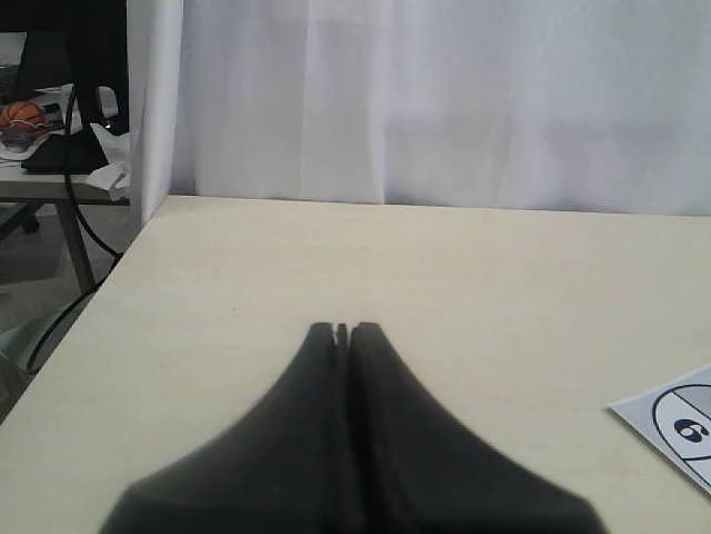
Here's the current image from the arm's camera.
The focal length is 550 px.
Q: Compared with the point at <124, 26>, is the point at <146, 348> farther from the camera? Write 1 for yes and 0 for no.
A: 0
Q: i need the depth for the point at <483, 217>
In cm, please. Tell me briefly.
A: It's about 67 centimetres away.
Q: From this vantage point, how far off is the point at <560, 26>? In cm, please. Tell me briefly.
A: The point at <560, 26> sits about 60 centimetres away.
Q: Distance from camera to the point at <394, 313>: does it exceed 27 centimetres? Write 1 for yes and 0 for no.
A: 1
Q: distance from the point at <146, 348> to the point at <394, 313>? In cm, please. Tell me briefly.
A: approx 21 centimetres
